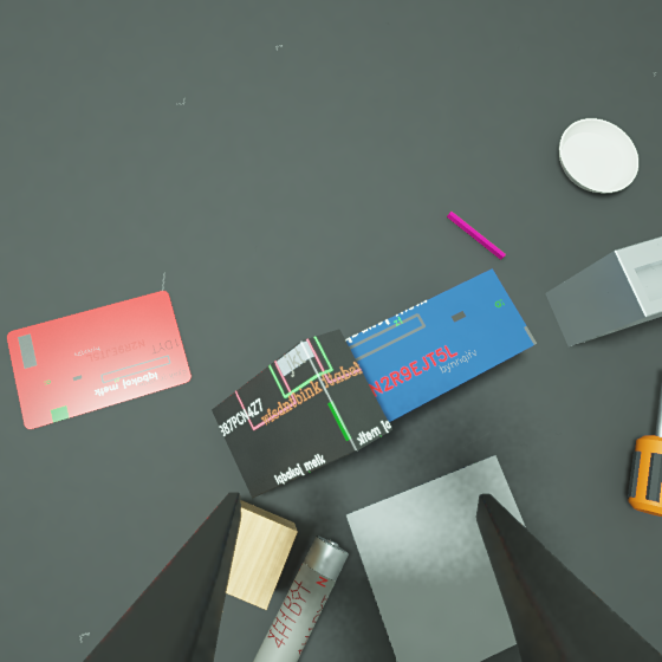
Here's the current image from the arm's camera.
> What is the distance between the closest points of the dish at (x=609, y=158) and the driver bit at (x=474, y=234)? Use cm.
6.9 cm.
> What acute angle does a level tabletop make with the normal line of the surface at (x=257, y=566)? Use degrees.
90 degrees.
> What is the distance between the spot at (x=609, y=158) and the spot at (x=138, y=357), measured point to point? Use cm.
32.2 cm.
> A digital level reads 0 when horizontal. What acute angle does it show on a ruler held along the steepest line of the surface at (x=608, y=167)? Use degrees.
0 degrees.
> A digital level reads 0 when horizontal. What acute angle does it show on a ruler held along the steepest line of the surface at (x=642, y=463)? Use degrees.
66 degrees.
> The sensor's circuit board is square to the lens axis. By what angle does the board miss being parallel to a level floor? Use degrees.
15 degrees.
